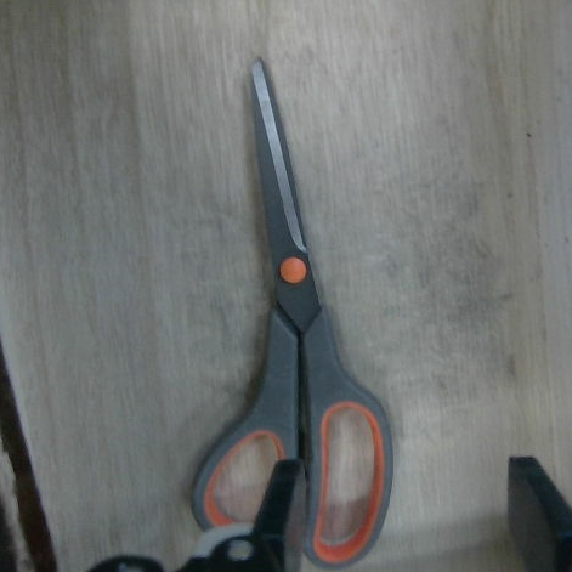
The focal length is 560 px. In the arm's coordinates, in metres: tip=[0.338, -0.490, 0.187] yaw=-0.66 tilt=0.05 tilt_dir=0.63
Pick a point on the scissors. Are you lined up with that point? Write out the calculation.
Scissors: at (307, 392)
Going straight down, the gripper lands at: (391, 413)
Error right in the picture: about -0.033 m
Error up in the picture: about 0.013 m
Picture right, in the arm's axes = (cos(yaw), sin(yaw)) = (cos(-0.66), sin(-0.66)) = (0.790, -0.613)
Picture up, in the arm's axes = (-sin(yaw), cos(yaw)) = (0.613, 0.790)
Move = error right * picture right + error up * picture up = -0.033 * (0.790, -0.613) + 0.013 * (0.613, 0.790) = (-0.018, 0.030) m
Goal = tip + move = (0.338, -0.490) + (-0.018, 0.030) = (0.320, -0.460) m
Length of the move = sqrt((-0.018)^2 + 0.030^2) = 0.035 m
Lined up (within 0.02 m)? 0.035 >= 0.02, so no
